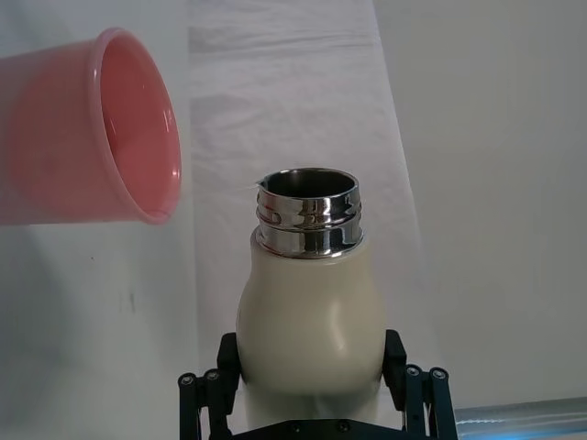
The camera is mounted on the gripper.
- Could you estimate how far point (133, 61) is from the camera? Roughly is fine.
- Point (133, 61) sits about 13cm away.
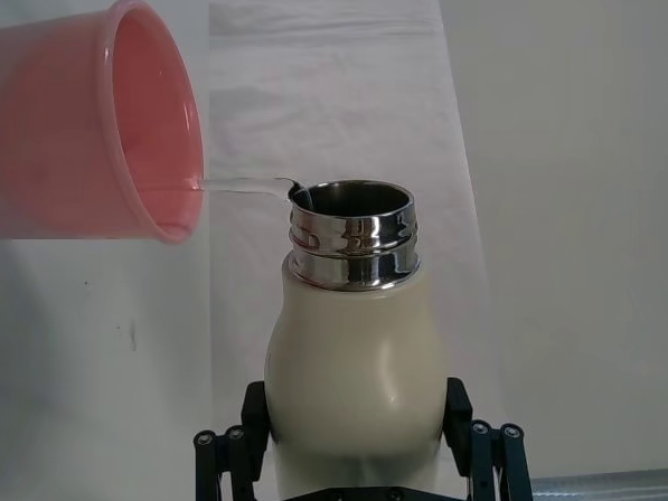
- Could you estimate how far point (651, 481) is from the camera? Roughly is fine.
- Point (651, 481) sits about 66cm away.
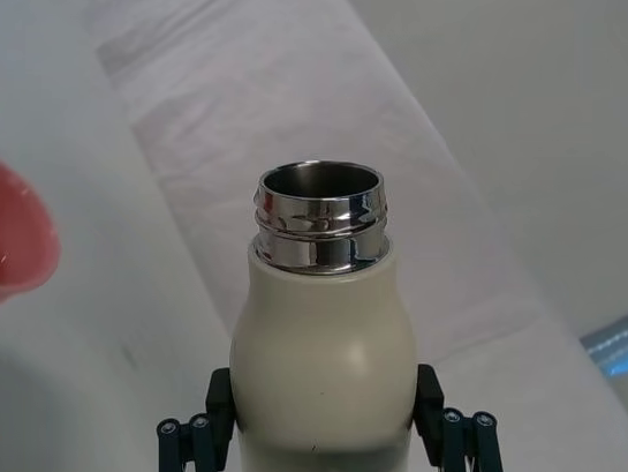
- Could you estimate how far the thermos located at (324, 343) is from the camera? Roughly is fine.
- The thermos located at (324, 343) sits about 14cm away.
